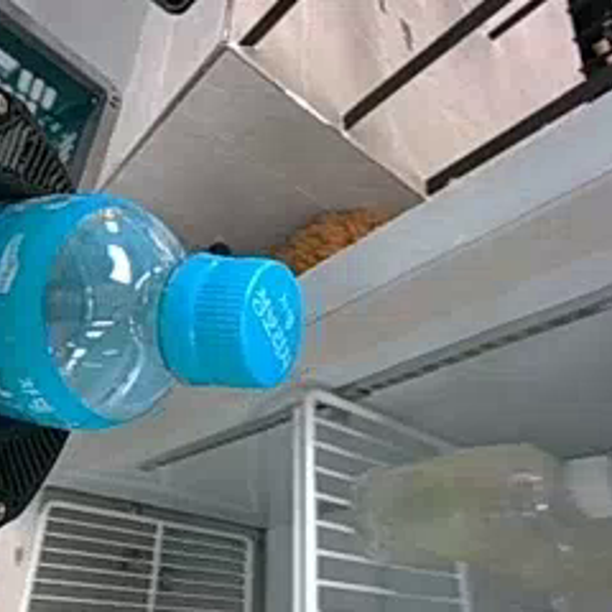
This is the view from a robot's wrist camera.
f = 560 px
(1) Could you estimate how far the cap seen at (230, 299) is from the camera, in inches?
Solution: 5.4 in
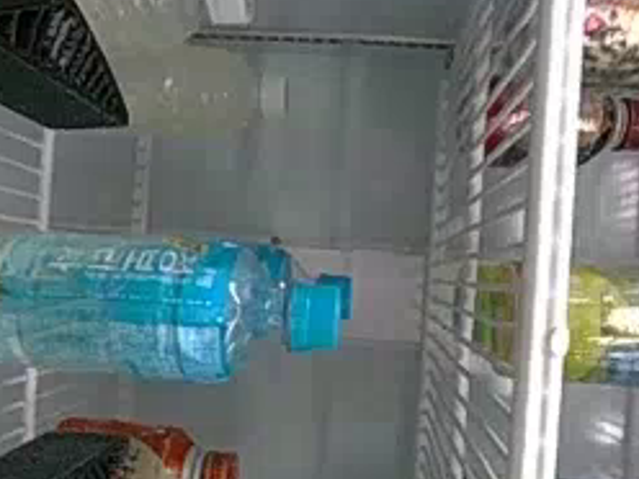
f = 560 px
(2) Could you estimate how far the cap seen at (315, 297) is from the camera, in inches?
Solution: 9.7 in
